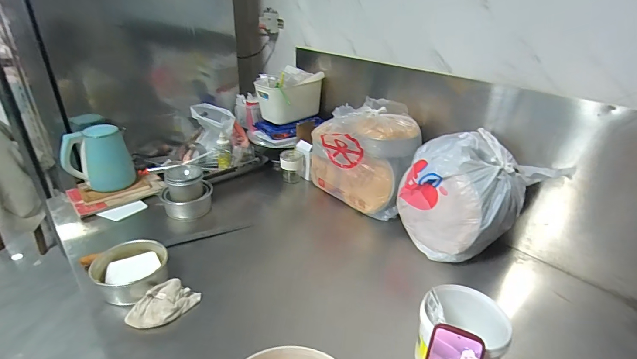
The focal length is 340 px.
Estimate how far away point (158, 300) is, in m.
0.75
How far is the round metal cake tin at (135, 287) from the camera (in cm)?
84.5
